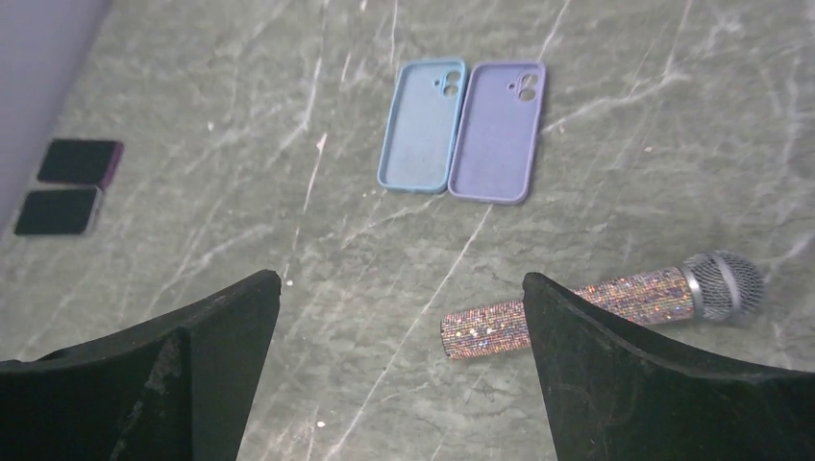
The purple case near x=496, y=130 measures 7.6 centimetres across.
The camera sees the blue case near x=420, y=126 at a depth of 44.3 centimetres.
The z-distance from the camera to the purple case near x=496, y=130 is 41.7 centimetres.
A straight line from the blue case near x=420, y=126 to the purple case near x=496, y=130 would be 8.1 centimetres long.
